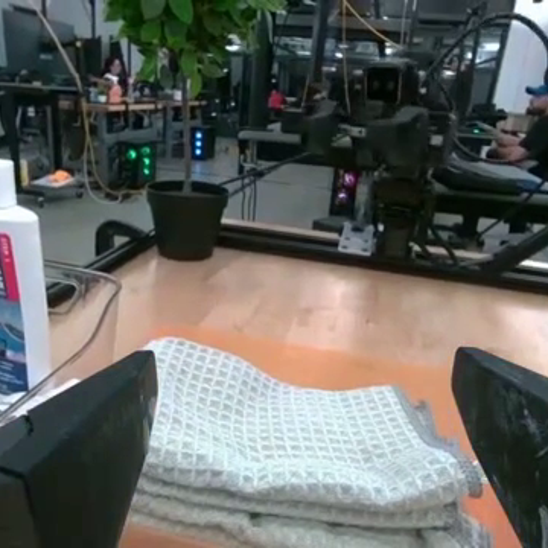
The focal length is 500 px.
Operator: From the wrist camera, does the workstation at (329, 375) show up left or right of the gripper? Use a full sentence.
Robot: From the hand's current position, the workstation at (329, 375) is to the right.
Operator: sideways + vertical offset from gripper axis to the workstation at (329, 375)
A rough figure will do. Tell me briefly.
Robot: Go 4 centimetres right and 13 centimetres down.
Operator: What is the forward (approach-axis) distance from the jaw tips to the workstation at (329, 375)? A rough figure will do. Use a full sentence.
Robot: Along the tool axis, the workstation at (329, 375) sits beyond the tool tip by 22 centimetres.
